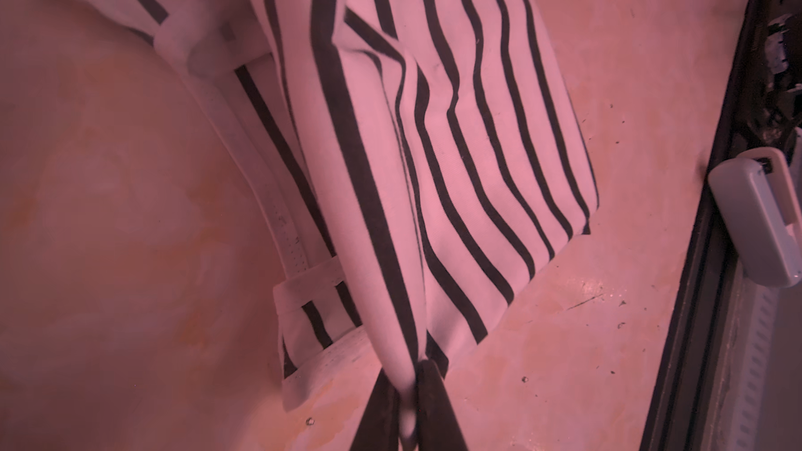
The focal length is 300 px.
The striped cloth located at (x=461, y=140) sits 6.6 inches from the camera.
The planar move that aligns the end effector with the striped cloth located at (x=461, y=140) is 1.3 inches right and 1.8 inches up.
